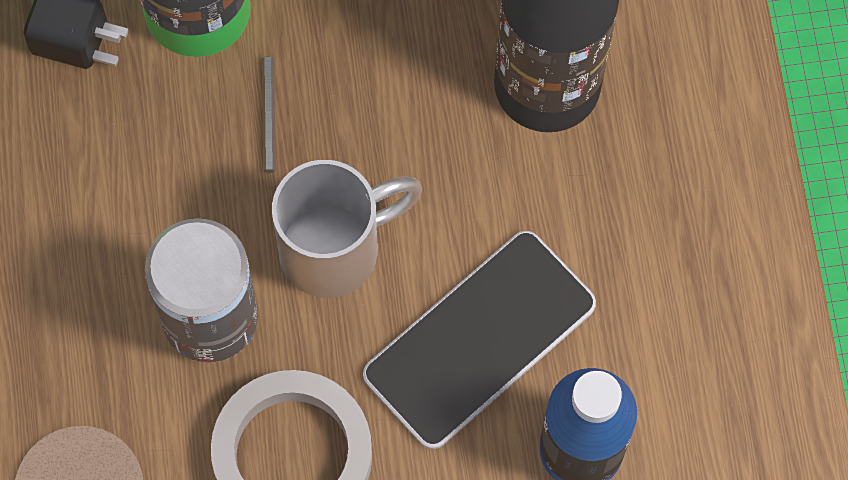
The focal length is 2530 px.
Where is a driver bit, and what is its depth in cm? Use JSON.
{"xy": [268, 115], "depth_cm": 176.9}
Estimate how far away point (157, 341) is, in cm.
172.7
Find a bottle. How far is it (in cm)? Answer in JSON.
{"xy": [587, 426], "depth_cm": 158.1}
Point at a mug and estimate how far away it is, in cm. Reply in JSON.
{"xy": [333, 223], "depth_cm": 175.0}
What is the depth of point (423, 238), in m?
1.751
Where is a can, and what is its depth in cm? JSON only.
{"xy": [202, 289], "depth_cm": 161.2}
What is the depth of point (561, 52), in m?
1.632
